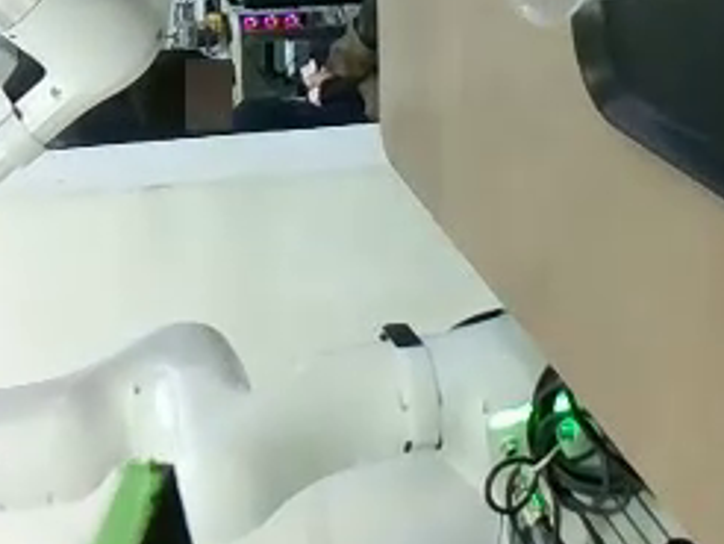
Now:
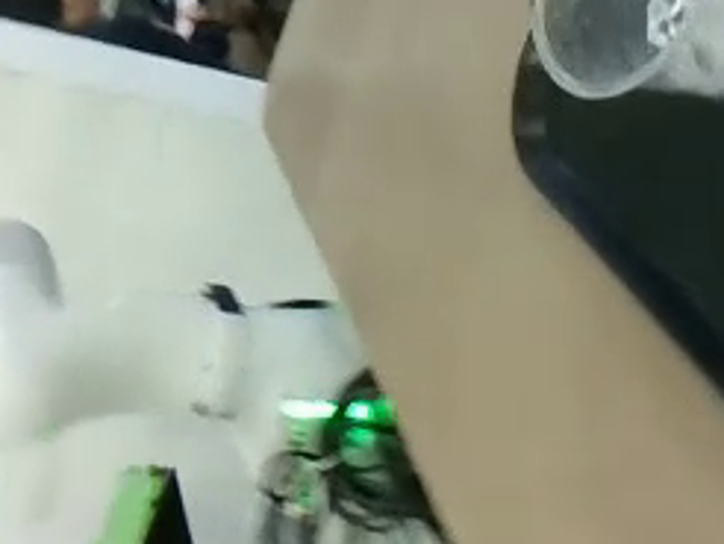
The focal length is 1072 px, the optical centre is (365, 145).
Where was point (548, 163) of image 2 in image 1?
[626, 104]
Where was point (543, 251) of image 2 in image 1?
[659, 194]
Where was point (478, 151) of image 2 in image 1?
[579, 118]
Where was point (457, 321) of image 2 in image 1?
[608, 289]
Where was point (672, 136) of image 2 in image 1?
out of view
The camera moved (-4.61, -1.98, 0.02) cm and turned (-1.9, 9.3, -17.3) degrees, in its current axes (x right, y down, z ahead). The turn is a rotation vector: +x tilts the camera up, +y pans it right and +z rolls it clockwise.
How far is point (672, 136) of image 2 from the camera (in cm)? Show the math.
Same point in image 1: out of view, so can't triangulate
Depth by eye ≈ 51.2 cm
